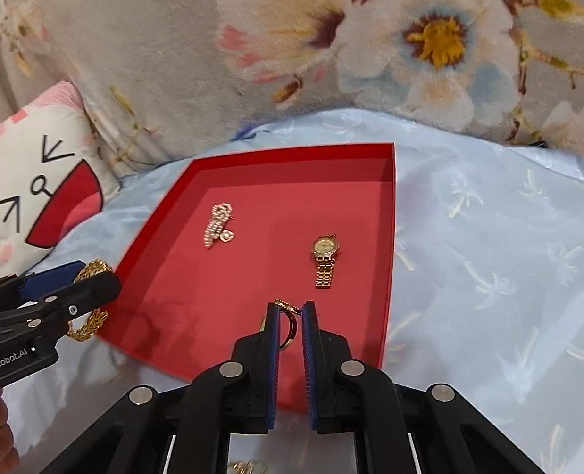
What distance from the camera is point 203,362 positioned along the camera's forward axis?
0.211 meters

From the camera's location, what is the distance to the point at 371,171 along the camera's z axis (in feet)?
0.957

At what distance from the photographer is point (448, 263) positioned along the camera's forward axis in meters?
0.219

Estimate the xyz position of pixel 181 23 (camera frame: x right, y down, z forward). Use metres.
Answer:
(-0.141, -0.274, 0.280)

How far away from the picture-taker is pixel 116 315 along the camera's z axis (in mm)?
240

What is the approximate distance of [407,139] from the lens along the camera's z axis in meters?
0.293

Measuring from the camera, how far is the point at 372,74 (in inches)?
11.46

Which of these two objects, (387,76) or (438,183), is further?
(387,76)

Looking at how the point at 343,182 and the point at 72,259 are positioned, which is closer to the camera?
the point at 343,182

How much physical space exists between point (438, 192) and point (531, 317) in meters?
0.147

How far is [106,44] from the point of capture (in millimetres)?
312

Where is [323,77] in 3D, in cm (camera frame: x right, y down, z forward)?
(3.8, -19.2, 31.3)

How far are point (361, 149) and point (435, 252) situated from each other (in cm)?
12.3

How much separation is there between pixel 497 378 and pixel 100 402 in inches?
12.63

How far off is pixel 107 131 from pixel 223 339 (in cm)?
52.3

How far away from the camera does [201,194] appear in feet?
1.190

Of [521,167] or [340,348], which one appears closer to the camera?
[340,348]

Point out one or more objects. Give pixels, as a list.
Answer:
- cat-face pillow (35,188)
- small gold hoop earring (290,330)
